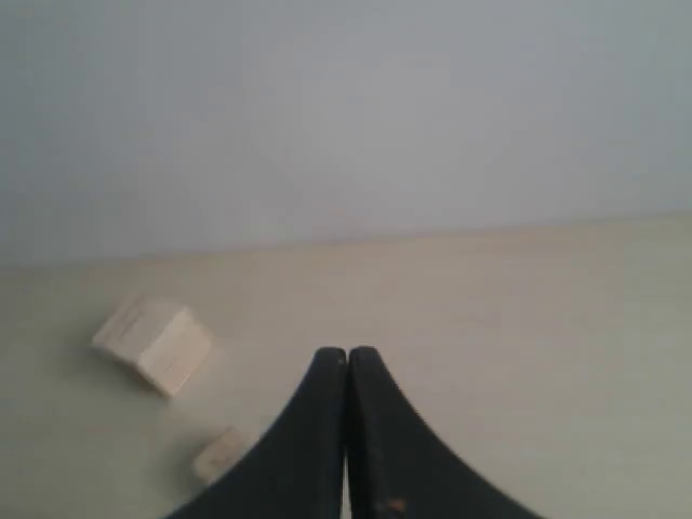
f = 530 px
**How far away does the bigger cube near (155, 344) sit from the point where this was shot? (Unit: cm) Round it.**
About 54 centimeters

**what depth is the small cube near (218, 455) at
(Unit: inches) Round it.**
About 19 inches

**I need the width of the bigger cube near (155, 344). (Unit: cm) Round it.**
About 11 centimeters

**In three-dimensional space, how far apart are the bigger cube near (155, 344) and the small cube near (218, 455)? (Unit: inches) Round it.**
About 5 inches

